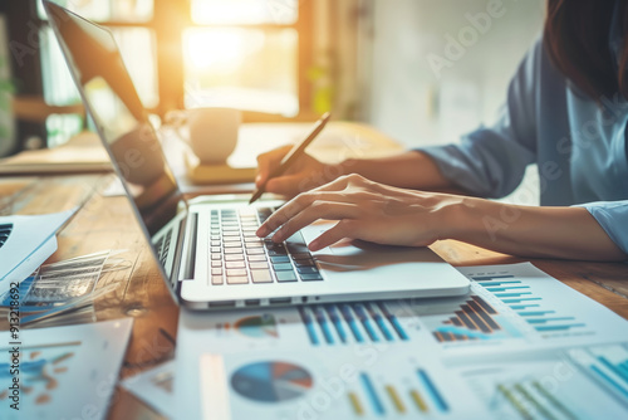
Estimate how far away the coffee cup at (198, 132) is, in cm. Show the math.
Endpoints: (164, 119), (241, 119)
True size ≈ 15.3 cm
Size in the image = 241 - 164 = 77 px
Focal length ≈ 540 px
Distance from the camera = focal length * true size / size in the image = 540 * 15.3 / 77 = 107.3 cm
